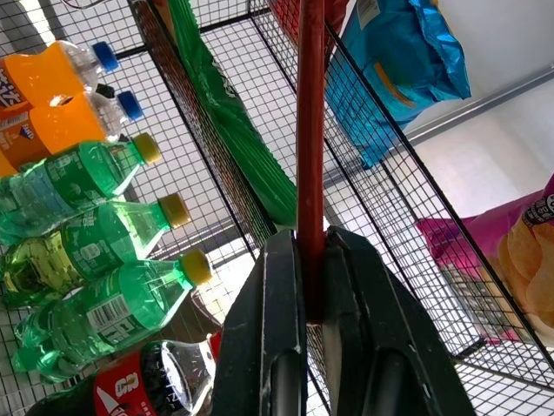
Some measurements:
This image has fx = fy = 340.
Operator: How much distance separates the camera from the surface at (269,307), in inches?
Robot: Somewhere near 2.6 in.
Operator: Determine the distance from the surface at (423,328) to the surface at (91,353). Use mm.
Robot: Best guess: 283 mm.
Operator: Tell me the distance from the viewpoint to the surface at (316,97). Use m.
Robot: It's about 0.084 m away.
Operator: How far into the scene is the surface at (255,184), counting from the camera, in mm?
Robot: 148 mm, roughly.
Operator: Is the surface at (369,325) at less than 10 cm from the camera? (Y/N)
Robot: Y
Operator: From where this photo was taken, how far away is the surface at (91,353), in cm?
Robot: The depth is 26.8 cm.
